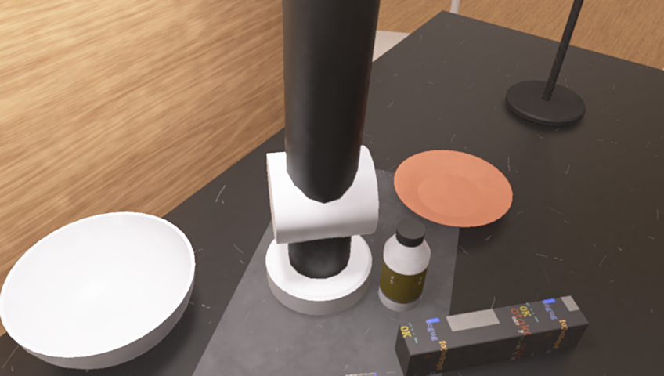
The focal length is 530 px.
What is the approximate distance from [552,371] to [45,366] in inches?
20.64

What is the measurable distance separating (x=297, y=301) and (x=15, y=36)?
0.518 meters

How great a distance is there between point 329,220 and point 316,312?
0.129 m

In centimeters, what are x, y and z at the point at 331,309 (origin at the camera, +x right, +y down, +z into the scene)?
(0.0, 13.4, 59.2)

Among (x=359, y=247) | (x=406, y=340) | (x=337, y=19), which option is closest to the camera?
(x=337, y=19)

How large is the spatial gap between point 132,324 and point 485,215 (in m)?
0.457

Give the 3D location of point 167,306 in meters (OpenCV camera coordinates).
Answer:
(-0.184, 0.132, 0.594)

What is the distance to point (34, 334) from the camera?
0.535 metres

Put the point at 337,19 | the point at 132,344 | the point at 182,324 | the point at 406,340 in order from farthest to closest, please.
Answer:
the point at 182,324 → the point at 406,340 → the point at 132,344 → the point at 337,19

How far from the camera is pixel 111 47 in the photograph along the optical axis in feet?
2.746

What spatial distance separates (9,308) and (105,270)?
0.114 metres

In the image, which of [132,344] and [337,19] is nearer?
[337,19]

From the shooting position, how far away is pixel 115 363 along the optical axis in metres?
0.504

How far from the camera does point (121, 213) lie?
0.609m

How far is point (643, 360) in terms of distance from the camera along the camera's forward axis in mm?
568

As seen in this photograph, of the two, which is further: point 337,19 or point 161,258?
point 161,258

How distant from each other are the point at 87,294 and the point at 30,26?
14.99 inches

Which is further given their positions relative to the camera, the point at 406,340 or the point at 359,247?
the point at 359,247

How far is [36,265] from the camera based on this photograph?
1.874ft

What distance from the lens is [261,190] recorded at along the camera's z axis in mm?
760

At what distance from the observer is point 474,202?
2.446 feet

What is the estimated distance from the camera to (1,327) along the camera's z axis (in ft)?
2.850

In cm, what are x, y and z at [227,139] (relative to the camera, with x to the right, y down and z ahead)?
(-23.1, -10.8, 117.5)
